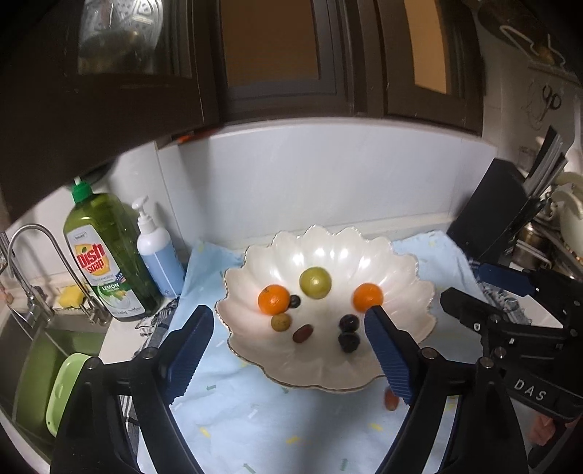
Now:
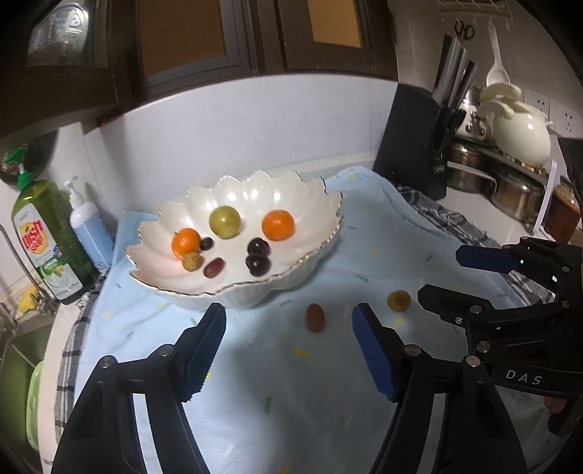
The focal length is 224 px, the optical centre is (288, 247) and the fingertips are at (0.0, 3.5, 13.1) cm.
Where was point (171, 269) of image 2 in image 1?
[257, 326]
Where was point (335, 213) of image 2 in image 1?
[426, 307]
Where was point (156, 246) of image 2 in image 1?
[242, 298]
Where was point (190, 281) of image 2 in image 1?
[278, 344]
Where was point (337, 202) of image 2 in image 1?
[429, 295]
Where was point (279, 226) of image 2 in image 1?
[370, 302]
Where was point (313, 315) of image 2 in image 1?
[390, 394]
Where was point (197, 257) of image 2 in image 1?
[286, 319]
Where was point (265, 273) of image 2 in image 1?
[354, 350]
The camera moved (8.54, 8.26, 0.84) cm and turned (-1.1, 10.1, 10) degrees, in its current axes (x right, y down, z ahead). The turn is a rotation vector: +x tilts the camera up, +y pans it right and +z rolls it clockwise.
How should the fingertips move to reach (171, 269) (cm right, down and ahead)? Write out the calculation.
Match in image 1: (257, 326)
Lens distortion: large, but it mostly cancels out here
With the camera's turn undone = (257, 326) rotated by (1.1, -10.1, -10) degrees = (230, 332)
Parallax in y = 332 - 269 = 63 px
Pixels from centre = 332 - 247 = 85 px
Depth = (focal length · move down - pixels from centre · move ahead) / parallax = (224 · 8.26 - 85 · 0.84) / 63 = (1850.24 - 71.4) / 63 = 1778.84 / 63 = 28.2 cm
Right of the camera ≈ -16.4 cm
Down from the camera ≈ 3.1 cm
Offset = (right, down, depth) - fingertips = (-16.4, 3.1, 28.2) - (0.0, 3.5, 13.1) = (-16.4, -0.4, 15.1) cm
Between the fingers? no
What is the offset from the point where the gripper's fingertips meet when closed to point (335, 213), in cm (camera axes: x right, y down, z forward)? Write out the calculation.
Match in image 1: (426, 307)
Lens distortion: too large to triangulate
Estimated depth ≈ 25.7 cm
Right of the camera = (x - centre x) · depth / focal length = (335 - 288) · 25.7 / 224 = 5.4 cm
Down from the camera = (y - centre y) · depth / focal length = (213 - 247) · 25.7 / 224 = -3.9 cm
Offset = (right, down, depth) - fingertips = (5.4, -3.9, 25.7) - (0.0, 3.5, 13.1) = (5.4, -7.4, 12.6) cm
Between the fingers? no
